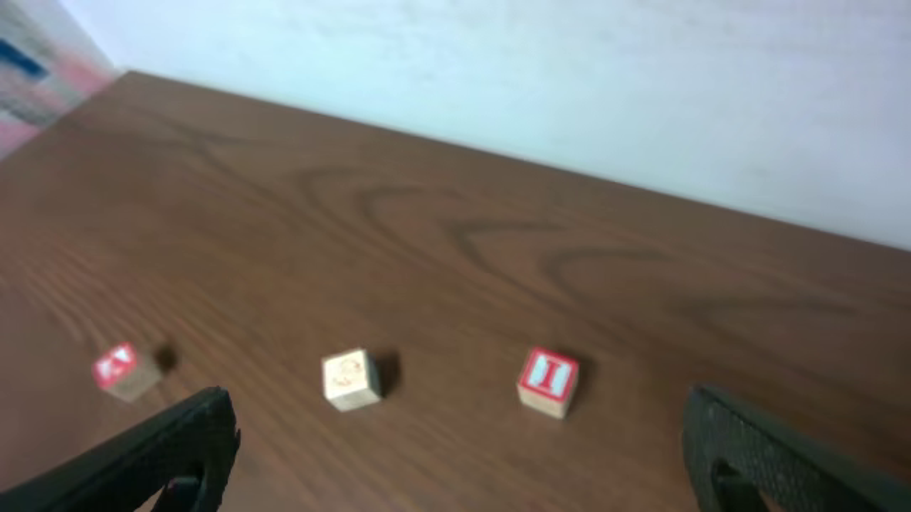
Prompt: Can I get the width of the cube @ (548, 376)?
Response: Roughly 32 mm.

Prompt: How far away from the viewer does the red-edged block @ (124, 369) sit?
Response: Roughly 356 mm.

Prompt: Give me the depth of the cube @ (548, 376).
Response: Roughly 286 mm.

